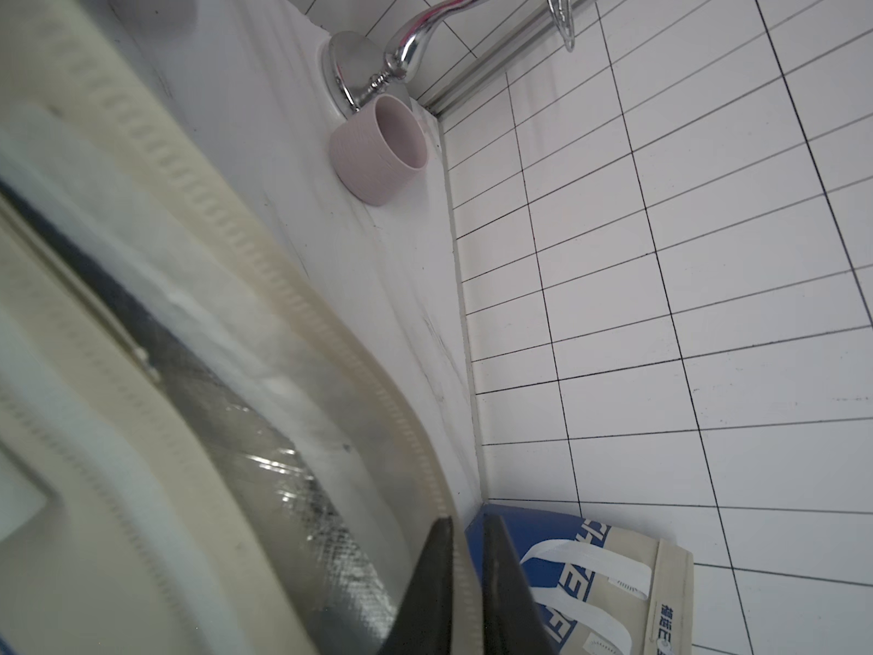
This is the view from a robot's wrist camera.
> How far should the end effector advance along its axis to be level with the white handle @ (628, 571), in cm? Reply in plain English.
The approach depth from the fingertips to the white handle @ (628, 571) is about 16.7 cm.
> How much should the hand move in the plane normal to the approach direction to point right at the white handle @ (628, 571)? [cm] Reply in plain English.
The in-plane displacement from the gripper axis to the white handle @ (628, 571) amounts to 16.3 cm to the right and 28.5 cm down.
